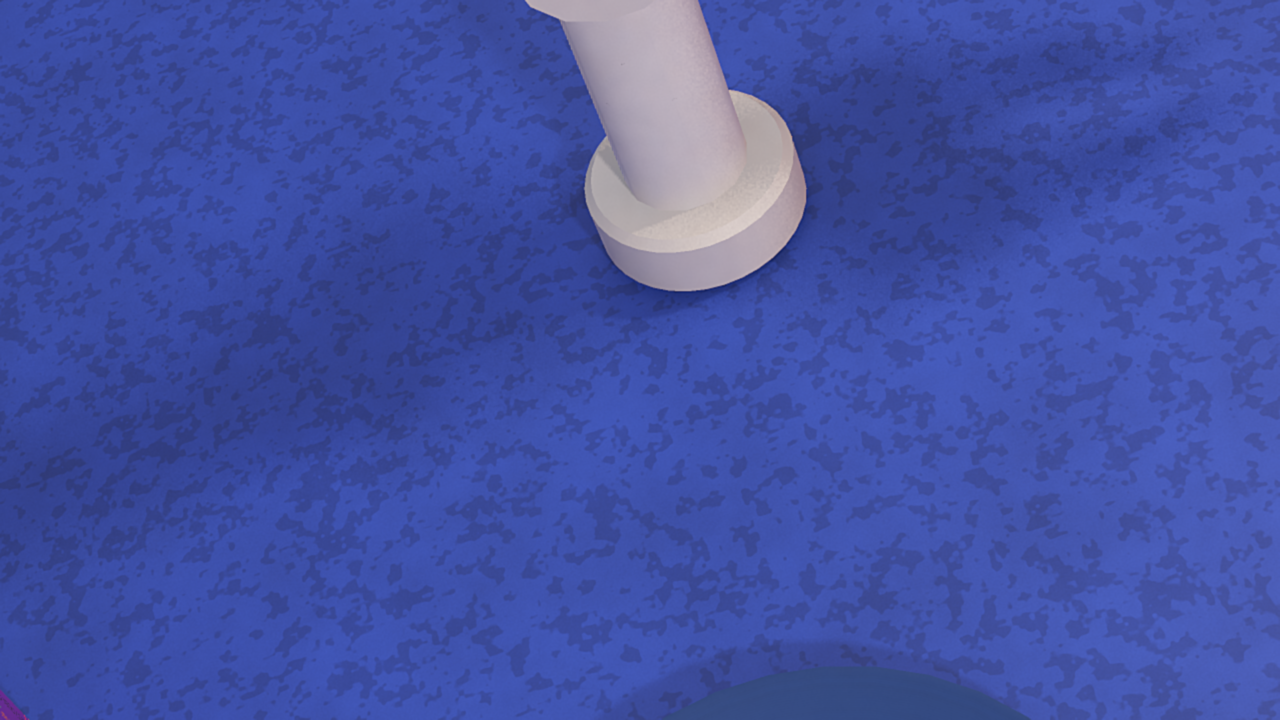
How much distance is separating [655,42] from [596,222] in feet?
0.381

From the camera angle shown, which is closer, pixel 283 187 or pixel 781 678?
pixel 781 678

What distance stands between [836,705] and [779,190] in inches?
9.77

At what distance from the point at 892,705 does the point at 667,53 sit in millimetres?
278

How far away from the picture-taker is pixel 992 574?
3.066 feet

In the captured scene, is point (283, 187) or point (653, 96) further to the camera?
point (283, 187)

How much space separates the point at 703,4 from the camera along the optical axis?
116.8cm

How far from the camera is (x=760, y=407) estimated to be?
1.013m

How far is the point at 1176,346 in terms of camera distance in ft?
3.201

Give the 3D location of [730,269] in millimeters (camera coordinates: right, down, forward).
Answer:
(39, -39, 1047)

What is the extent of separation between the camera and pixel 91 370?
3.702 ft

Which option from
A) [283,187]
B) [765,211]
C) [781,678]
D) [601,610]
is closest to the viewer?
[781,678]

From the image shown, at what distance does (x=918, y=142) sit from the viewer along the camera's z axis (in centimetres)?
107.8

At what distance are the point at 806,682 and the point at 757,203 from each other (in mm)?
231

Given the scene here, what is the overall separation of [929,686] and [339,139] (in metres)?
0.450

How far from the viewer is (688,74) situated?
0.988 m

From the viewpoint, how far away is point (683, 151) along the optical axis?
1015 millimetres

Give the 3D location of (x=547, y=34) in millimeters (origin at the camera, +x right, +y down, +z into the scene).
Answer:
(-46, -160, 1185)

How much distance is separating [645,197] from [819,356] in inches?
4.10

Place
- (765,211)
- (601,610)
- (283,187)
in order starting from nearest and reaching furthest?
(601,610)
(765,211)
(283,187)

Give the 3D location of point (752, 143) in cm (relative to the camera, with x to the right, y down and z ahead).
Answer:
(4.9, -9.5, 105.6)

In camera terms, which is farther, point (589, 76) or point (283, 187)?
point (283, 187)

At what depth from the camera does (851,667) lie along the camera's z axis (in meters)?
0.898
